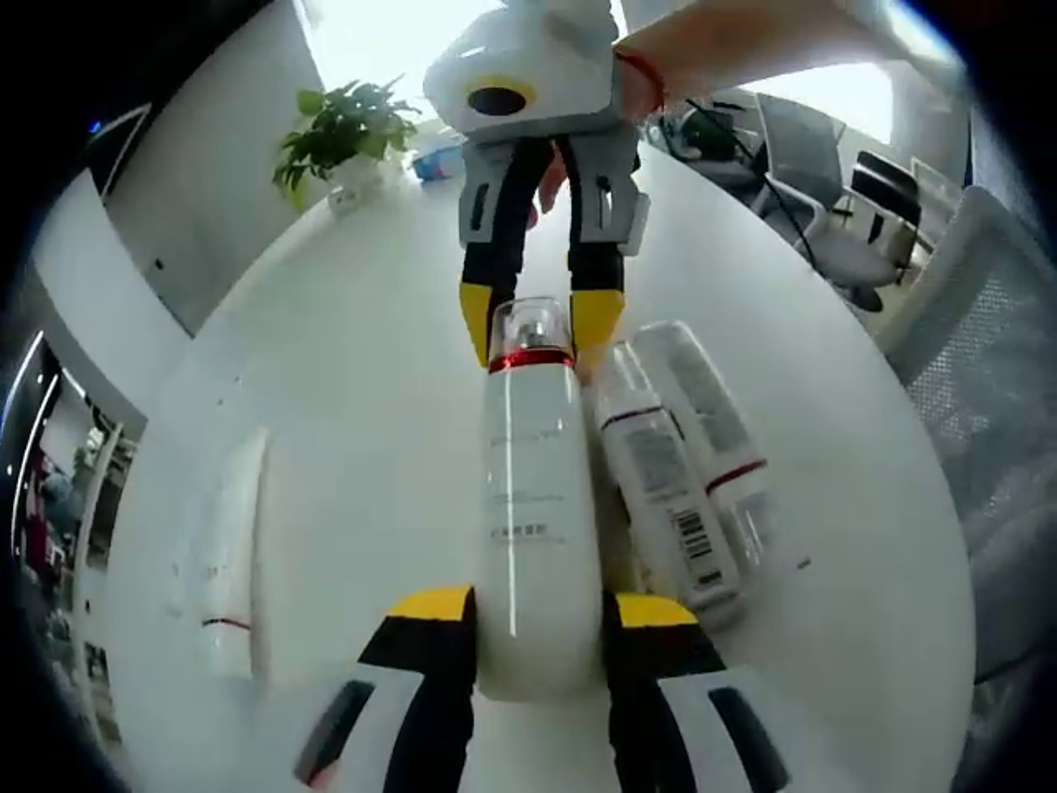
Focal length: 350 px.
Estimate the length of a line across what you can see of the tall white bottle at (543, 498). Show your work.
Actual span ≈ 3.3 cm
Endpoints: (486, 501), (590, 496)
Apparent span = √((590 - 486)² + (501 - 496)²) = 104 px
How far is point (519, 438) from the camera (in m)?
0.118
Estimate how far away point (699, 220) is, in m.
0.253
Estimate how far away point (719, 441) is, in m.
0.111
